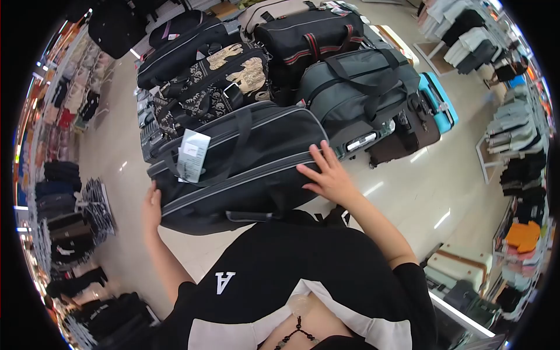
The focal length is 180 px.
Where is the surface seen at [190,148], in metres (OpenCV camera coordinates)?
(-0.224, -0.066, 0.364)

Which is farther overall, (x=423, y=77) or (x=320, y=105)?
(x=423, y=77)

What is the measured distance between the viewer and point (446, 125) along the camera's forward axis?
0.72 m

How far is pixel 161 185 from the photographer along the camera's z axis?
1.341ft

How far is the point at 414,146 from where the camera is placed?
2.439ft

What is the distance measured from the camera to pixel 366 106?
42.4 centimetres

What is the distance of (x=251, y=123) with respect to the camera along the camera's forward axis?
35.7 cm

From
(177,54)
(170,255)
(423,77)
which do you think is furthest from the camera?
(423,77)

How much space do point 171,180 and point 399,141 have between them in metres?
1.00

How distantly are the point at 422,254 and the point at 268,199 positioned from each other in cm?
179.3

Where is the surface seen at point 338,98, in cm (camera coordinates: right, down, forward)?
(12.8, -20.2, 41.2)

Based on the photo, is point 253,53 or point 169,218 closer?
point 169,218

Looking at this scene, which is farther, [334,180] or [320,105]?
[320,105]

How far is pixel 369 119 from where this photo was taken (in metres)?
0.42

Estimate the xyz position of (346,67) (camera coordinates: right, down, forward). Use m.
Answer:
(0.176, -0.331, 0.442)

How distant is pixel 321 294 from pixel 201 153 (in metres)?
0.36

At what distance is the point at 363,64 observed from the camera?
0.43 m

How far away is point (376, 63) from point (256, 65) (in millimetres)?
367

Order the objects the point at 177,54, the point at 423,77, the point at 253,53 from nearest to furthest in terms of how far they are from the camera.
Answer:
the point at 253,53 → the point at 177,54 → the point at 423,77

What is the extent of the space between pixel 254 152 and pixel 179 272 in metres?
0.34

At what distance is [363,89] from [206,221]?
55.5cm

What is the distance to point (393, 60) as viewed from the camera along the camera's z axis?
420 millimetres

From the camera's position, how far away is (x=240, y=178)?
364mm
